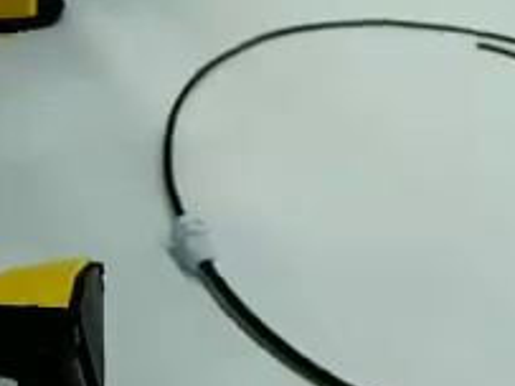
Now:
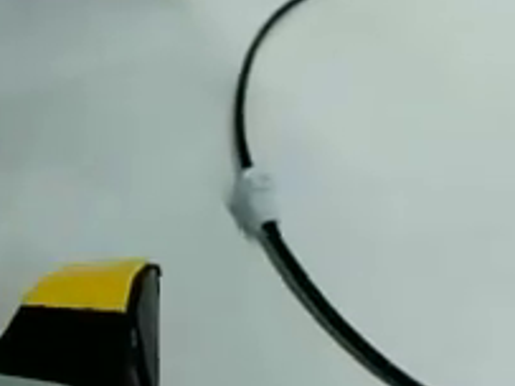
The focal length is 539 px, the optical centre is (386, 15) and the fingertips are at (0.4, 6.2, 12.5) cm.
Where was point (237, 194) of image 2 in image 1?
[173, 238]
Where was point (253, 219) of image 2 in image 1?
[191, 259]
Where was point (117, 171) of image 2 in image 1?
[60, 222]
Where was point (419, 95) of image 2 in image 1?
[333, 144]
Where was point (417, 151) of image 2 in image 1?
[334, 193]
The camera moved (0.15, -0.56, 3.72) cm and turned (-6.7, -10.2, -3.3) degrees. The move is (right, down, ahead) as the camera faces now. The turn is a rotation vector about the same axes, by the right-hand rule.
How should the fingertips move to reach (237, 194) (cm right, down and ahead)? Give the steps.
Match in image 1: (173, 238)
Lens distortion: too large to triangulate
Estimated depth ≈ 26.1 cm
Right of the camera ≈ -7.7 cm
Down from the camera ≈ 9.3 cm
From the fingertips = (right, down, depth) − fingertips = (-7.7, 9.3, 26.1) − (0.4, 6.2, 12.5) = (-8.1, 3.1, 13.6) cm
Would closing now pinch that exact spot? no
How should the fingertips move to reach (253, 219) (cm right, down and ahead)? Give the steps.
Match in image 1: (191, 259)
Lens distortion: too large to triangulate
Estimated depth ≈ 24.7 cm
Right of the camera ≈ -6.5 cm
Down from the camera ≈ 10.1 cm
From the fingertips = (right, down, depth) − fingertips = (-6.5, 10.1, 24.7) − (0.4, 6.2, 12.5) = (-6.9, 3.9, 12.2) cm
Would closing now pinch that exact spot? no
